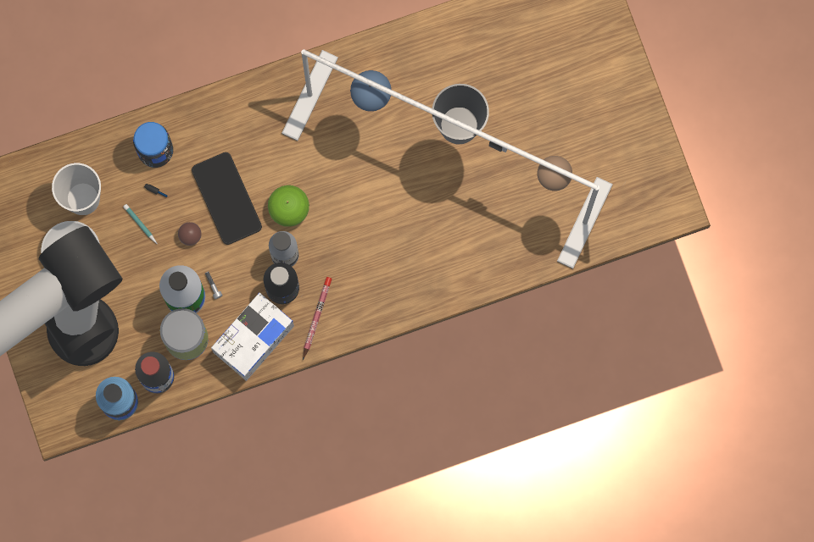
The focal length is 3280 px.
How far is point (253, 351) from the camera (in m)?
5.46
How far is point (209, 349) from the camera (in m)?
5.54
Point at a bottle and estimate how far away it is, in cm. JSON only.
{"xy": [154, 373], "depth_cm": 537.2}
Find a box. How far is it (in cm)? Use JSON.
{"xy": [253, 336], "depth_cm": 546.8}
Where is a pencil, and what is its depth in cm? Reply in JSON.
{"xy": [316, 316], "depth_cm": 553.5}
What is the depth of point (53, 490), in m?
6.42
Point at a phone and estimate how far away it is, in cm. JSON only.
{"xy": [226, 198], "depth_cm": 556.6}
